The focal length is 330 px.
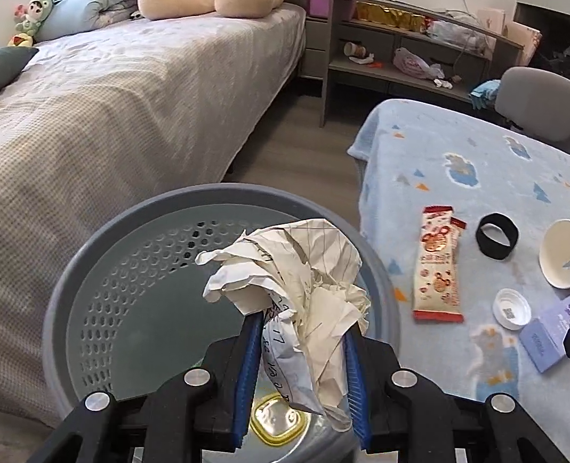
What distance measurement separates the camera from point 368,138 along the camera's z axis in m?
0.622

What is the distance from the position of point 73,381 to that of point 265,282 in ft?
0.603

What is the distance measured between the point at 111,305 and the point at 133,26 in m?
1.144

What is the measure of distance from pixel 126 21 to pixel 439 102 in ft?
4.740

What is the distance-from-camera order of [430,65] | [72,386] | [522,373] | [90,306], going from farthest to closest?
[430,65] → [90,306] → [522,373] → [72,386]

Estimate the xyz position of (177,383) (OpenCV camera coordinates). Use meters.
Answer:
(-0.027, 0.038, 0.073)

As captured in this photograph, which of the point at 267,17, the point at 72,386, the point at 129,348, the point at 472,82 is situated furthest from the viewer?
the point at 472,82

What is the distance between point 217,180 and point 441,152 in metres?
0.622

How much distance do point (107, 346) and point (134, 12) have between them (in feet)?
5.311

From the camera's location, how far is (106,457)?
50 millimetres

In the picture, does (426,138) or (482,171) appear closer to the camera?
(482,171)

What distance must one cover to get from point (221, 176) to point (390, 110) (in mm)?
535

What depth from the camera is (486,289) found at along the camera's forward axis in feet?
0.860

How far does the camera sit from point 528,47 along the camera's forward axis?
1.103m

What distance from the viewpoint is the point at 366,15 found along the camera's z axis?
4.683 ft

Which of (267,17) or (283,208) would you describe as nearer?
(283,208)

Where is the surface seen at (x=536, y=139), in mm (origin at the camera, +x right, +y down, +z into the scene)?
(832, -318, 825)

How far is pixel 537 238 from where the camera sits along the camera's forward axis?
319mm

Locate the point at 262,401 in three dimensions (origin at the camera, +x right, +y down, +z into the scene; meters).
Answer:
(-0.032, 0.221, 0.387)

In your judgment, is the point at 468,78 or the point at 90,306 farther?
the point at 468,78

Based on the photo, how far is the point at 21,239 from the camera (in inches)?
12.11

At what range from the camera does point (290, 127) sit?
138.6 centimetres

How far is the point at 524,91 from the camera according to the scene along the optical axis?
2.367 ft
